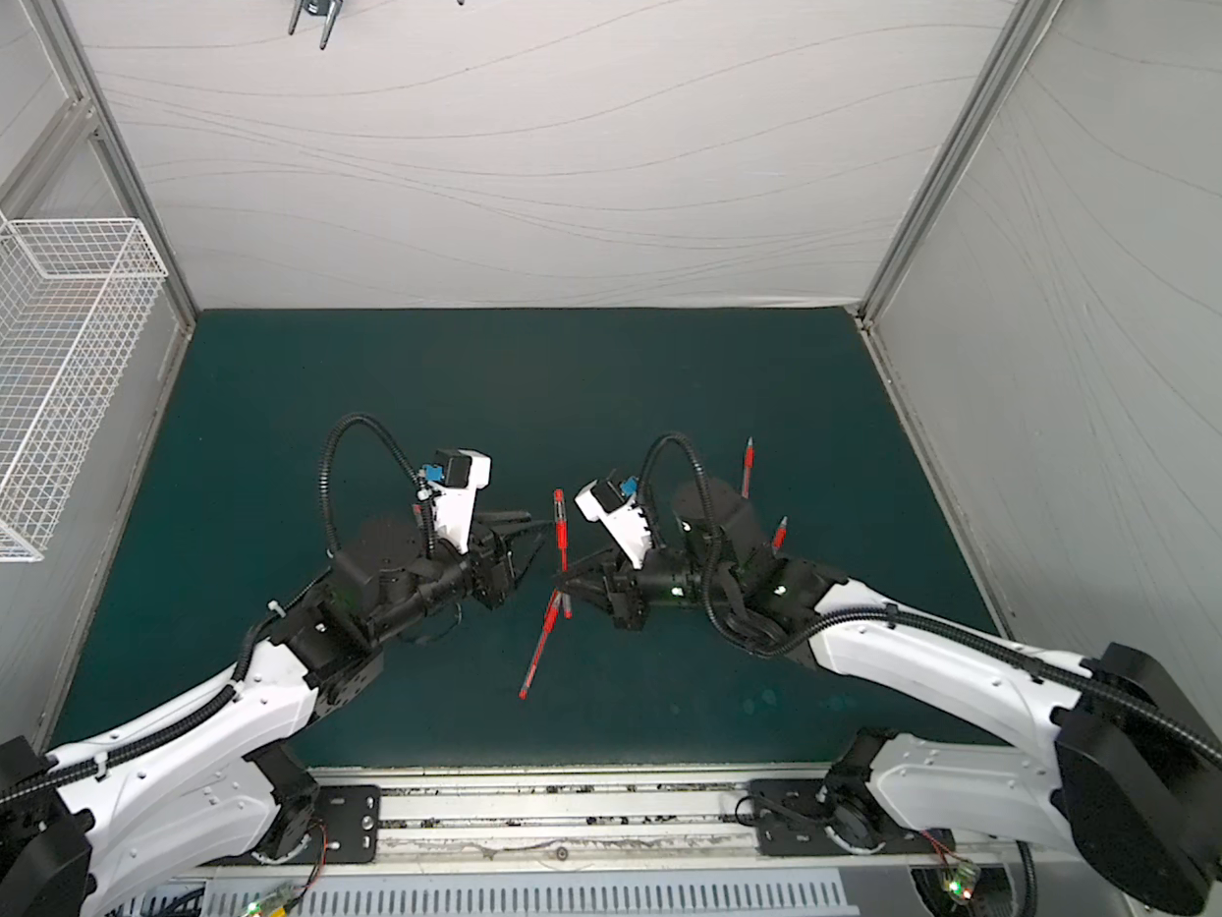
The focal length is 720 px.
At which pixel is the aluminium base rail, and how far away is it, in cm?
(435, 823), 76.5 cm
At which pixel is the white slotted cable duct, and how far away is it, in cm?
(213, 901), 71.1 cm
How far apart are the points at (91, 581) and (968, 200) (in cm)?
134.8
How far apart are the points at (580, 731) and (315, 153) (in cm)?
83.7
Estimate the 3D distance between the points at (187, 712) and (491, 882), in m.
0.410
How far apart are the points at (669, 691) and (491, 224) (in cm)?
70.8
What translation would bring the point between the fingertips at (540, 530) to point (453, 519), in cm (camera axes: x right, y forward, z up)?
-8.6, -7.5, 2.6
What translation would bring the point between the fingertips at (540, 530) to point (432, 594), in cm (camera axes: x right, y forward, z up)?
-10.3, -9.4, -3.8
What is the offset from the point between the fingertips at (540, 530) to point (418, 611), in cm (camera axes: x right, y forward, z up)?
-11.5, -9.9, -5.3
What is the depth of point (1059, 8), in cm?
86.5
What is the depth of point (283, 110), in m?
0.979
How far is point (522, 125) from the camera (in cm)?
100.5
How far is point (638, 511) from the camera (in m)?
0.715
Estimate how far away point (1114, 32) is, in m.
0.802
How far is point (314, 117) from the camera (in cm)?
98.7
